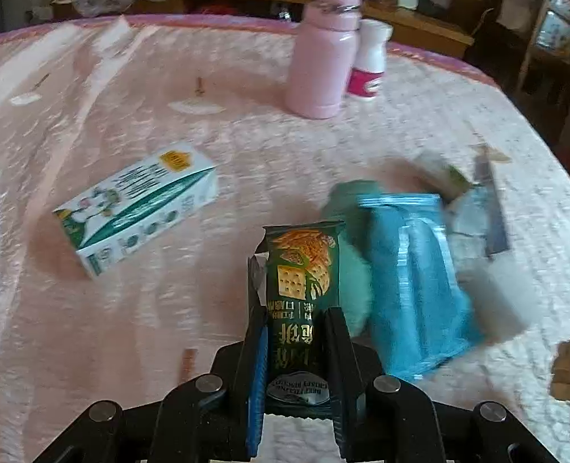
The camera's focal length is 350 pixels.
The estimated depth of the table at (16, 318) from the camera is 7 inches.
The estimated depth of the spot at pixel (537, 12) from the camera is 37 inches.
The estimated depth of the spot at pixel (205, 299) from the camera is 9 inches.
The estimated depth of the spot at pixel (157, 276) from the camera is 9 inches.
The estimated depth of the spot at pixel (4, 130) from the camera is 13 inches.
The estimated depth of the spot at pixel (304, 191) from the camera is 12 inches.
